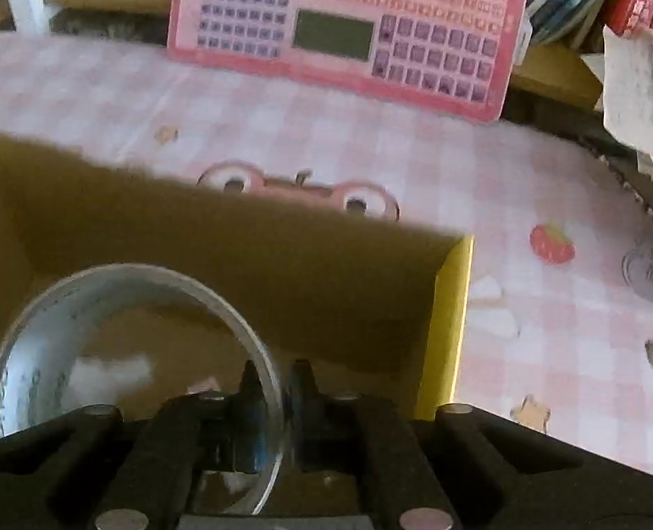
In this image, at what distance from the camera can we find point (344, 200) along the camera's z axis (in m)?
0.36

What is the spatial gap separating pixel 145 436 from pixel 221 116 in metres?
0.36

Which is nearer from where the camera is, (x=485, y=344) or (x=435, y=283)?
(x=435, y=283)

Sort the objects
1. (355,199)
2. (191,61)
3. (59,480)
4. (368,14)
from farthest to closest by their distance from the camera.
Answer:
(191,61)
(368,14)
(355,199)
(59,480)

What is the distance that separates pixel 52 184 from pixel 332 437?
0.19 metres

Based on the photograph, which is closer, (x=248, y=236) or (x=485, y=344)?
(x=248, y=236)

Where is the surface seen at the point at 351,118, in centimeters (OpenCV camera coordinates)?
(2.2, -12.0, 41.6)

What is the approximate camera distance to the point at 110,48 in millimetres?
467

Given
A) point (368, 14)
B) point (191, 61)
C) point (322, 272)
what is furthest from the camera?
point (191, 61)

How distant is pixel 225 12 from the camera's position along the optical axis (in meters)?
0.42

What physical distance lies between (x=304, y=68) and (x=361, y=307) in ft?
0.94

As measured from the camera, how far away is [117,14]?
20.44 inches

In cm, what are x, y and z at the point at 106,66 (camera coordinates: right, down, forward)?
(-21.0, -19.4, 44.4)

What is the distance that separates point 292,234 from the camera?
201 millimetres

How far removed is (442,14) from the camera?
39.1cm

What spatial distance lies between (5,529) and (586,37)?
0.57 meters

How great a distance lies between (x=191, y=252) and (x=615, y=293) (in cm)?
28.5

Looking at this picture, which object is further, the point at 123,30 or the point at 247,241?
the point at 123,30

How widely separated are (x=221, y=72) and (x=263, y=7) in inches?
2.84

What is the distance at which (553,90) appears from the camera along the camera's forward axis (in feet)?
1.38

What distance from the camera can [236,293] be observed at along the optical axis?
24.5 centimetres

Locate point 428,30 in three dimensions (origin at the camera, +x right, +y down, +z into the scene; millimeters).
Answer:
(90, -196, 400)

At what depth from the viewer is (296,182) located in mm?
364
